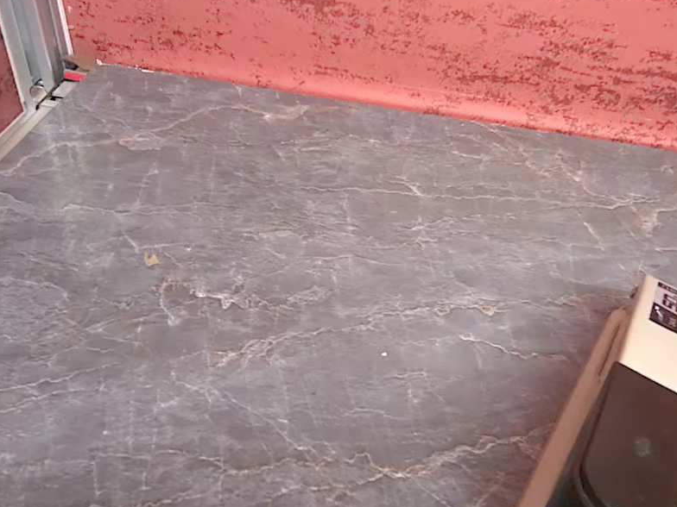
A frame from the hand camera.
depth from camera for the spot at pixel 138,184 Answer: 33 cm.
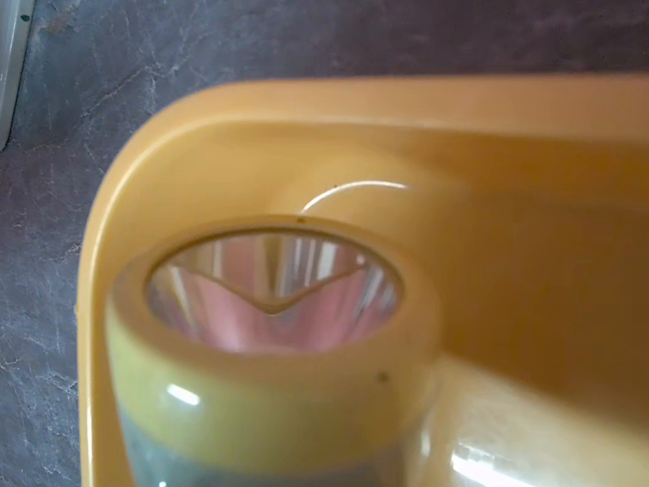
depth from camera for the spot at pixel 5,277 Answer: 24 cm.
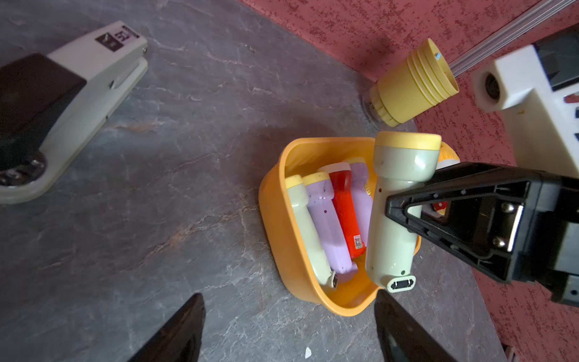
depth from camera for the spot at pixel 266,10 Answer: 40 cm.
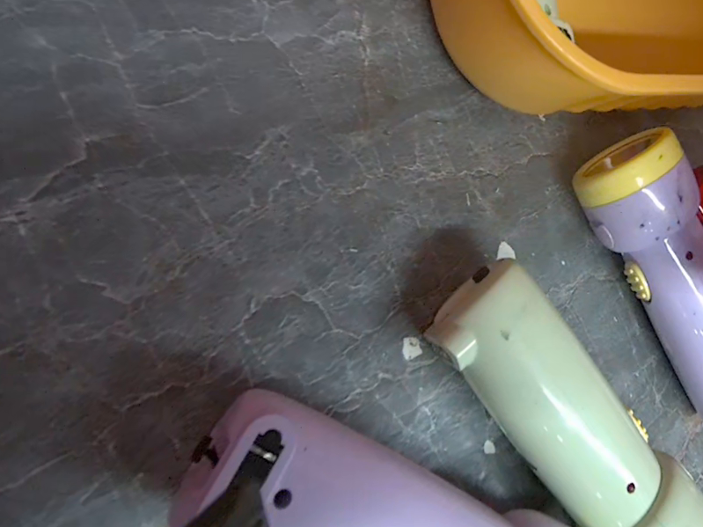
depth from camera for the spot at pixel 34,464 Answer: 18 cm.
